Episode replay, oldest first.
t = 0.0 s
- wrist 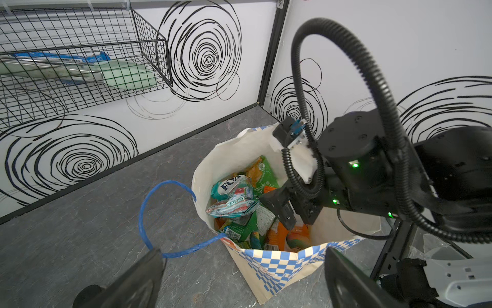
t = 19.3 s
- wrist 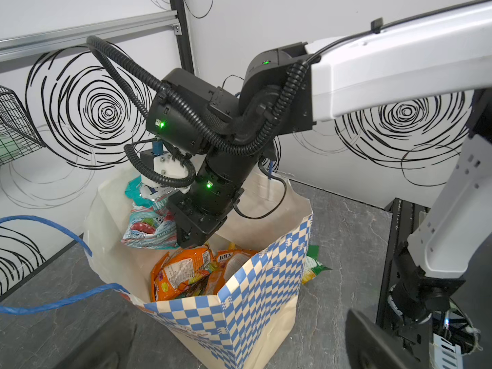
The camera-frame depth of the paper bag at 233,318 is 23.5 centimetres.
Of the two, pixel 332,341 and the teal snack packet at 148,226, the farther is pixel 332,341.
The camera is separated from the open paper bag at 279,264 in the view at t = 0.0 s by 23.4 centimetres.
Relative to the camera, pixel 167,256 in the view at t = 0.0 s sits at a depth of 39.9 centimetres.
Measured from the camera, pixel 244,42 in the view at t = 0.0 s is 65.2 centimetres away.
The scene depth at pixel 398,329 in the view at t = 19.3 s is 41.0 centimetres.
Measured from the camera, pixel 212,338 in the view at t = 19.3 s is 24.7 centimetres away.
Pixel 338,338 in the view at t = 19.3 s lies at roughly 41.6 centimetres from the camera.
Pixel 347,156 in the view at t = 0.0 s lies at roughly 15.5 centimetres from the camera.
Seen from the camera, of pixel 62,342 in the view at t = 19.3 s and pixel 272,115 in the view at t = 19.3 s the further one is pixel 62,342 in the view at t = 19.3 s.
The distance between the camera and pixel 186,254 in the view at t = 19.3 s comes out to 42.4 centimetres.
